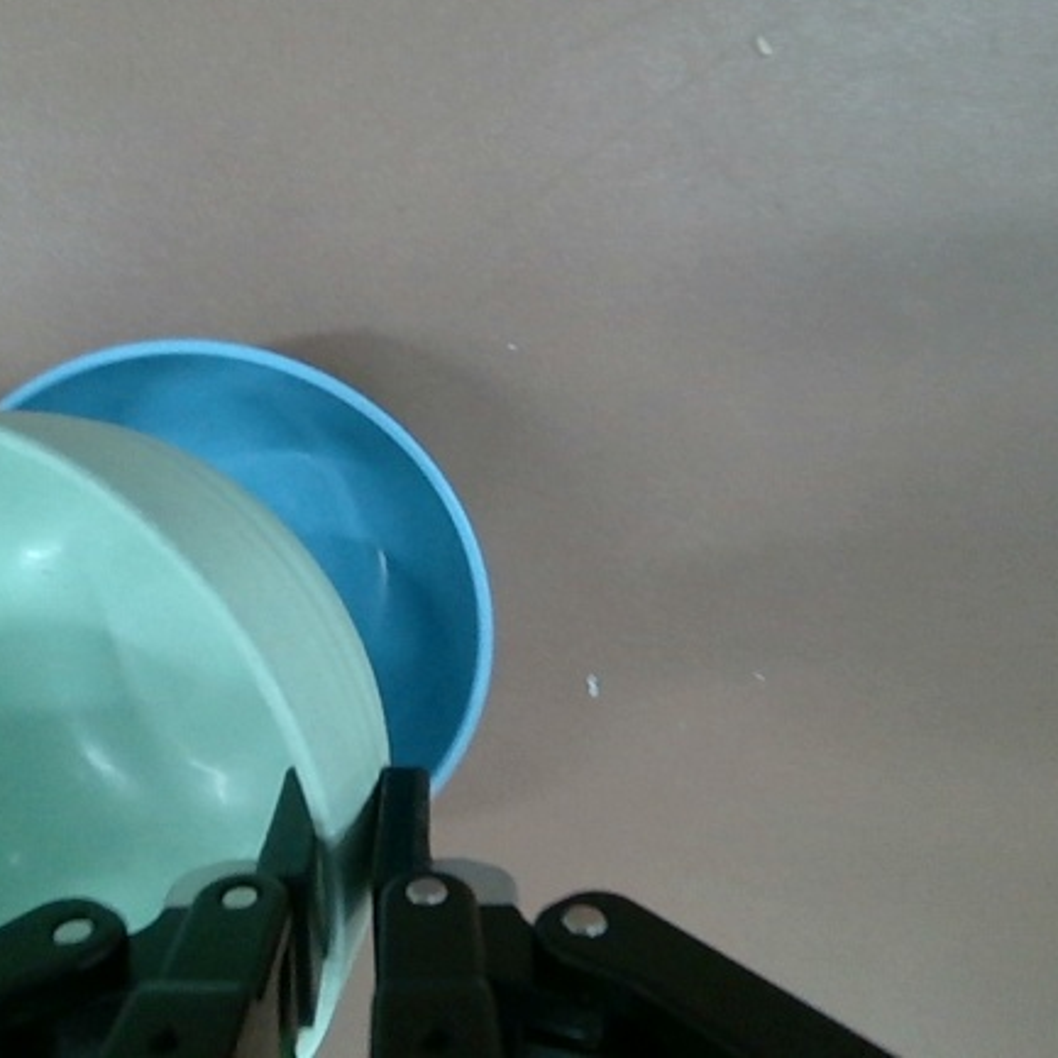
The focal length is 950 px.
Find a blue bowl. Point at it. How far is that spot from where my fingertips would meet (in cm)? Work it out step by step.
Where the fingertips would meet: pixel (356, 819), depth ≈ 16.4 cm
Blue bowl: pixel (367, 548), depth ≈ 25.0 cm
Forward = object depth - fingertip depth = 25.0 - 16.4 = 8.6 cm
Right of the fingertips ≈ -0.3 cm
Down from the fingertips ≈ -4.0 cm
Total distance = sqrt(forward^2 + right^2 + down^2) = sqrt(8.6^2 + (-0.3)^2 + (-4.0)^2) = 9.5 cm
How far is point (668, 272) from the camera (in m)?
0.239
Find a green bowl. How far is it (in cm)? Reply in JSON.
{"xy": [50, 668], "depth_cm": 19.1}
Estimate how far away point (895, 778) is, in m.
0.267
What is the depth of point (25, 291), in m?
0.246
